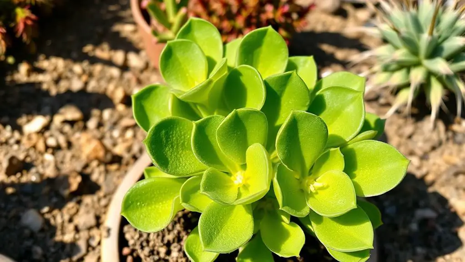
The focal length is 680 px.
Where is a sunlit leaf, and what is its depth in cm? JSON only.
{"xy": [374, 166], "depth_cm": 33.3}
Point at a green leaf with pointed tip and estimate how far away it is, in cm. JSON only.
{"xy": [283, 101], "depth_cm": 34.3}
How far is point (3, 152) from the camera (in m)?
0.47
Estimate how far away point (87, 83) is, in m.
0.53
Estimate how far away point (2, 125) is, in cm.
49.0
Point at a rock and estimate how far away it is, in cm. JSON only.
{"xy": [92, 148], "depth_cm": 48.4}
